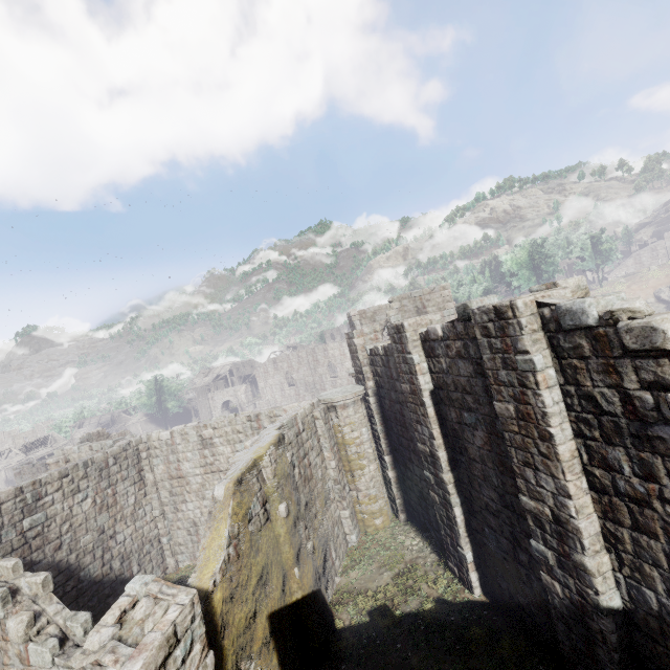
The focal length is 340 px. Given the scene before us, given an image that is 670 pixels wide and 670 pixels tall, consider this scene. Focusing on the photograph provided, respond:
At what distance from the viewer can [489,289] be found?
2322 inches

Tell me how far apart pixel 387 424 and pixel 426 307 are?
32.0ft

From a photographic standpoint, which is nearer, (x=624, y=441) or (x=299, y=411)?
(x=624, y=441)

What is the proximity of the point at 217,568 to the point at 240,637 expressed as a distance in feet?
5.15

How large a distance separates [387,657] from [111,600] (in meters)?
12.1

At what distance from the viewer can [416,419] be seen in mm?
10820

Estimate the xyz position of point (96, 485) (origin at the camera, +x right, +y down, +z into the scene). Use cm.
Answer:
(-1033, 652, 1453)

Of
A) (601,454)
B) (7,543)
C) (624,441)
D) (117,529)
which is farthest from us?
(117,529)

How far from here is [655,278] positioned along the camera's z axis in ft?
164

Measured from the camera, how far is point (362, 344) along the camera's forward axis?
14930 millimetres

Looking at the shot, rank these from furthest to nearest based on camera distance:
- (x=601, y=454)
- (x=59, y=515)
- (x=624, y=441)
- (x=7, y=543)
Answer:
(x=59, y=515), (x=7, y=543), (x=601, y=454), (x=624, y=441)

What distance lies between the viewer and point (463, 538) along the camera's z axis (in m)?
9.87

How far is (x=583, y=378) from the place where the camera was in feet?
18.2

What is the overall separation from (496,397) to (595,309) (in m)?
2.62

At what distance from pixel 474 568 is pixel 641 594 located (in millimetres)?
5239

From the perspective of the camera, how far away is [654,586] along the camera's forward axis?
525cm

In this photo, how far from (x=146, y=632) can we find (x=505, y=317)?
813cm

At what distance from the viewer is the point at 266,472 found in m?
9.41

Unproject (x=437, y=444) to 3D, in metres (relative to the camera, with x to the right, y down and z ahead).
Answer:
(3.03, 3.25, 9.95)

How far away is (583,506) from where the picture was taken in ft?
19.3

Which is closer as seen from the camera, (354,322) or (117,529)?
(117,529)

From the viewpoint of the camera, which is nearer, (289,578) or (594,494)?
(594,494)

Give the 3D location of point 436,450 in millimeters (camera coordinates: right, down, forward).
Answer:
(3032, 3472, 10055)
